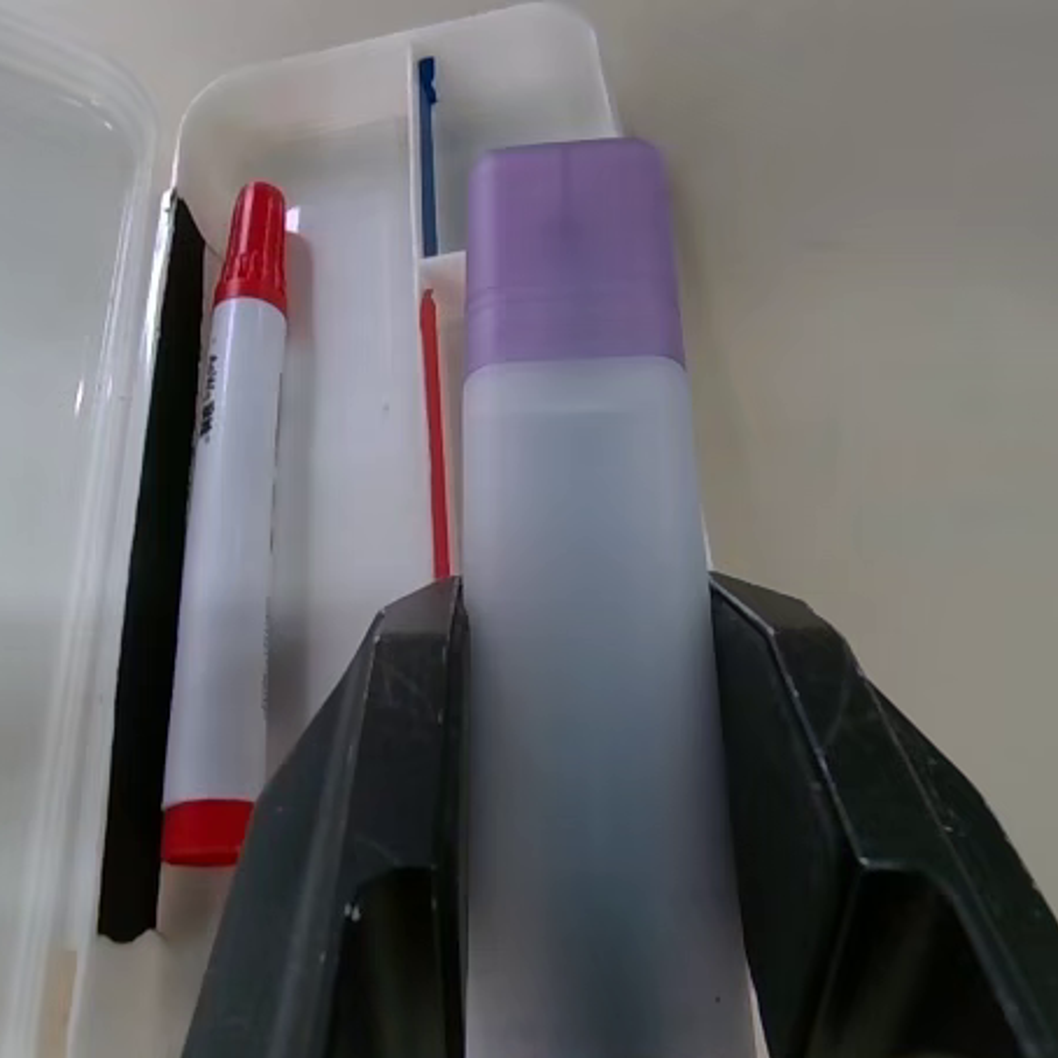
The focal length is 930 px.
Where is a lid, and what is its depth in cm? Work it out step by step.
Pixel: (569, 278)
Edge pixels: (470, 256), (675, 249)
Apparent size = √((675 - 470)² + (256 - 249)²) = 205 px
Actual size ≈ 2.4 cm
Distance from the camera = focal length × actual size / apparent size = 930 × 2.4 / 205 = 10.9 cm
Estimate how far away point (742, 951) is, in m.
0.079
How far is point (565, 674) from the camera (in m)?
0.085
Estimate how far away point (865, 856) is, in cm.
6.1
